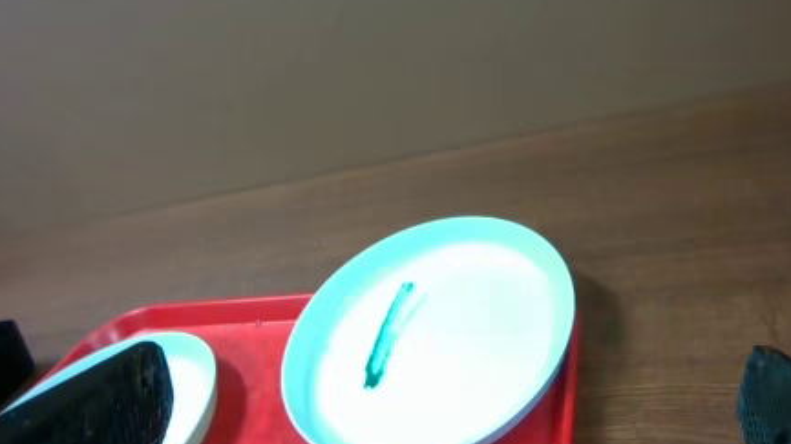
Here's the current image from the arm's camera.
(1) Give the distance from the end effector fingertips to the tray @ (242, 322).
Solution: 416 millimeters
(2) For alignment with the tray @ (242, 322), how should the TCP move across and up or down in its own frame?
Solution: left 169 millimeters, then down 241 millimeters
